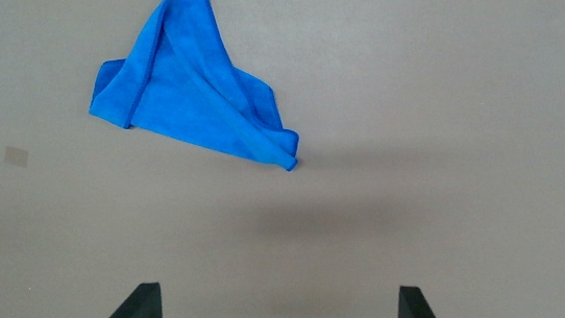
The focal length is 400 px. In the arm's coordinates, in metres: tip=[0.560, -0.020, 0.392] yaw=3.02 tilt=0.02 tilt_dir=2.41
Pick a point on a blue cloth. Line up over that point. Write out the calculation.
Blue cloth: at (178, 88)
Spot straight below the gripper: (295, 156)
Offset right in the picture ≈ -0.154 m
Offset up in the picture ≈ 0.093 m
Picture right, in the arm's axes = (cos(yaw), sin(yaw)) = (cos(3.02), sin(3.02)) = (-0.993, 0.121)
Picture up, in the arm's axes = (-sin(yaw), cos(yaw)) = (-0.121, -0.993)
Move = offset right · picture right + offset up · picture up = -0.154 · (-0.993, 0.121) + 0.093 · (-0.121, -0.993) = (0.142, -0.111) m
New position = tip + move = (0.560, -0.020) + (0.142, -0.111) = (0.702, -0.131) m
Distance to move = √(0.142² + (-0.111)²) = 0.180 m
Lined up before moving (within 0.02 m)? 0.180 ≥ 0.02, so no
